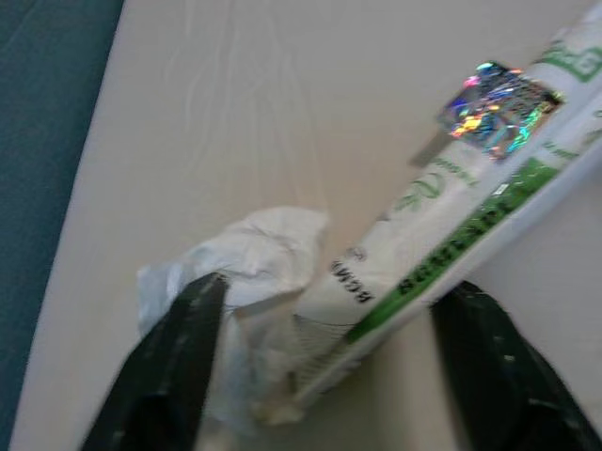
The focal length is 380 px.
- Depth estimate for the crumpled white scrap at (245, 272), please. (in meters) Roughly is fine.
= 0.11
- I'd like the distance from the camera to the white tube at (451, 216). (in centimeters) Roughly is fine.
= 9
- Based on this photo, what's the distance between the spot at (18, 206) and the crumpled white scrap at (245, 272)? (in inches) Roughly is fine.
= 7
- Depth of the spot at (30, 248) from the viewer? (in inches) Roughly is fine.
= 8
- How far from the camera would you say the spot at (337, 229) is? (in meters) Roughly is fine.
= 0.13
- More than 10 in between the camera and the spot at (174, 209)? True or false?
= False.
